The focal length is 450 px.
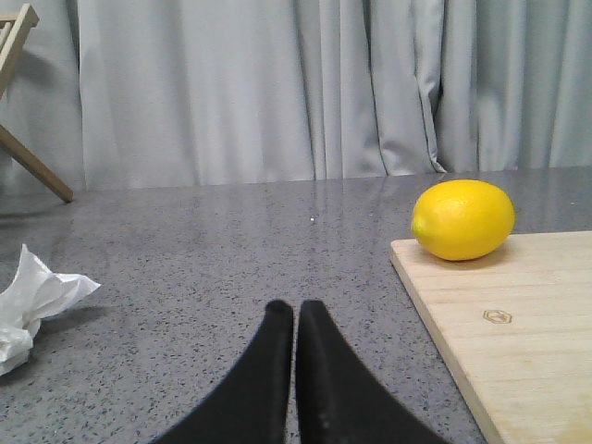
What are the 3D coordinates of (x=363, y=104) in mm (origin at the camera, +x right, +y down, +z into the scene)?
(104, -155, 711)

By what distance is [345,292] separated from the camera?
369 mm

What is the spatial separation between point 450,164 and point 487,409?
574mm

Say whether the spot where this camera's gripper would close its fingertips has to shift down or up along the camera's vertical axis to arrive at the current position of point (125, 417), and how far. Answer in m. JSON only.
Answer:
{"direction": "down", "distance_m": 0.082}

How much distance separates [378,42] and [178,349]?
21.49 inches

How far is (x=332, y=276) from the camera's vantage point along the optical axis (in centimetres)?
40.0

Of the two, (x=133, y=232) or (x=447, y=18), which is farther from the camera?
(x=447, y=18)

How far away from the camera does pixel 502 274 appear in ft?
1.14

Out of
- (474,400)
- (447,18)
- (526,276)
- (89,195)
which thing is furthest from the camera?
(89,195)

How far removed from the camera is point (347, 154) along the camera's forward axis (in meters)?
0.73

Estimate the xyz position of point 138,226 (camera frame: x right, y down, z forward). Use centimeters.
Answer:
(-19.4, 2.8, 56.1)

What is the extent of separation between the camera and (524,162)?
2.470 feet

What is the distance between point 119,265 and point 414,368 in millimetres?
302

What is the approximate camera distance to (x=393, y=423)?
6.6 cm

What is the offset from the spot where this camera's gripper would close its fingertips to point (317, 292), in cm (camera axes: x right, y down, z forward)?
(1.8, 4.0, 25.5)

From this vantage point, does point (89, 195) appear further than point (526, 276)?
Yes

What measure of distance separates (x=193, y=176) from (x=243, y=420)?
70.4 cm

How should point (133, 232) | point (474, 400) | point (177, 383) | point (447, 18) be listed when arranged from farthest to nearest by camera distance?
point (447, 18), point (133, 232), point (177, 383), point (474, 400)

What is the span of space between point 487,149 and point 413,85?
0.566 feet

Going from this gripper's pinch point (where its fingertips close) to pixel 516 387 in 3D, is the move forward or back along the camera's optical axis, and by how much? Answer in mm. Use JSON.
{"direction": "forward", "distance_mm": 113}

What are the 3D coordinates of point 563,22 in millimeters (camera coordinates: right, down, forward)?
(399, -270, 687)

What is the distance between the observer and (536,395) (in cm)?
22.3

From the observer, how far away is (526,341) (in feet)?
0.87

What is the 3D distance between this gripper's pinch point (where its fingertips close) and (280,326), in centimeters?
2.1

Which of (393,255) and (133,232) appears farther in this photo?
(133,232)

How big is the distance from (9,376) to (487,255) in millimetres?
357

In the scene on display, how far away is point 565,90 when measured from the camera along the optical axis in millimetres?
708
